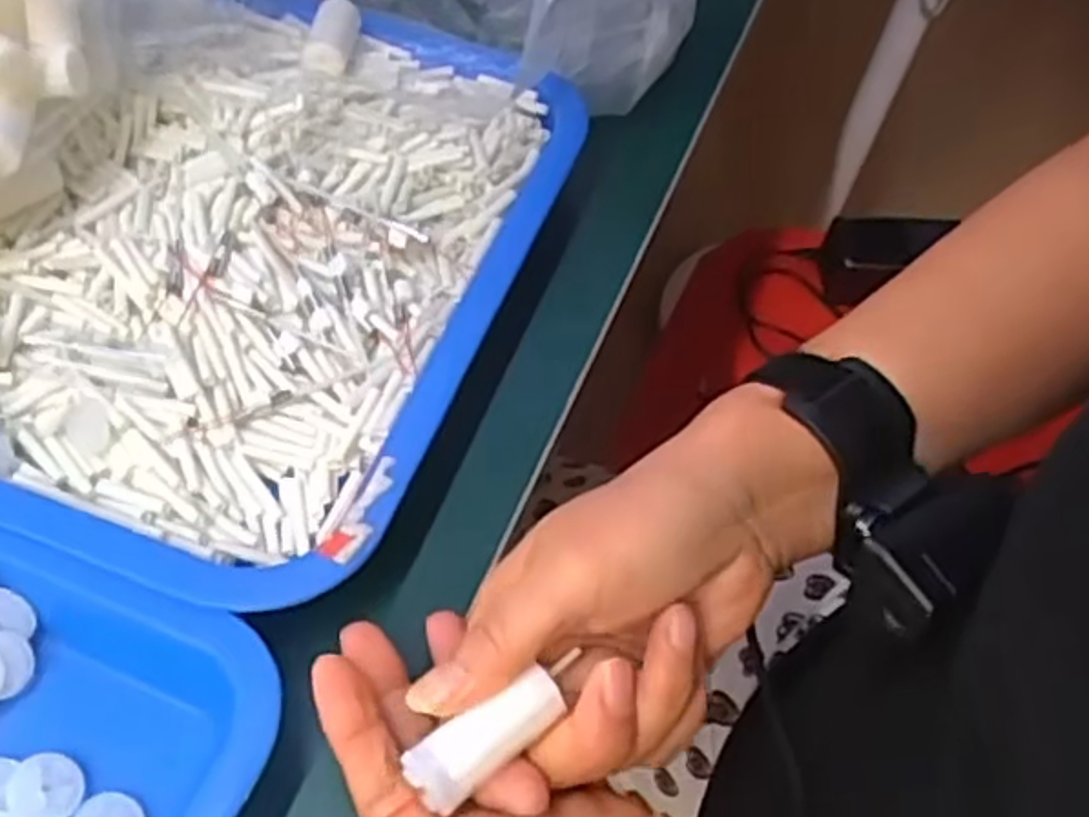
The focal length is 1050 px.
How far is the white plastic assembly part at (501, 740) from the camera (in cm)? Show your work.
Opposite edges: (414, 791), (583, 653)
Real size ≈ 6.2 cm
Size in pixels = √((583 - 414)² + (791 - 653)²) = 218 px
Depth = focal length · real size / size in pixels = 1050 · 6.2 / 218 = 29.9 cm
